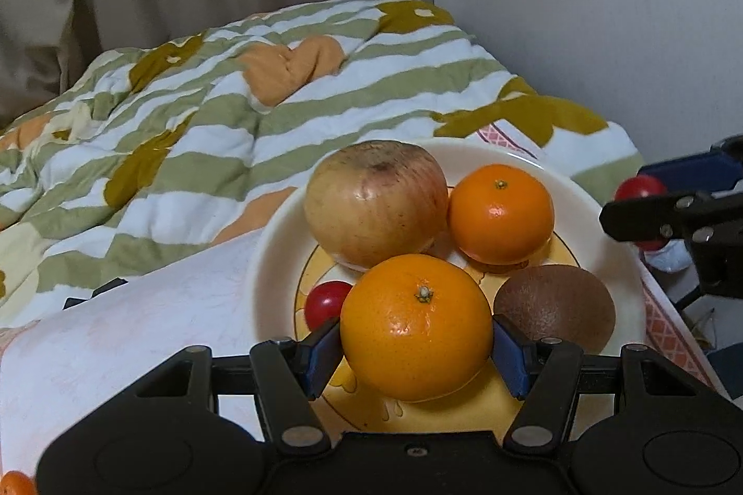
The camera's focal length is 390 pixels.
If the smaller orange located at (500, 214) had been mistakenly moved to exactly where the apple is, which way would it need to go back in the image, right or left?
right

Cropping away the half of the image with the kiwi, which half would be kept, left or right?
left

Assuming x increases rightward, does the kiwi have a larger x-coordinate than the image's centre pixel?
yes

If you cut the picture in two and binned the half with the smaller orange located at (500, 214), which half, left or right, did you bin?
right

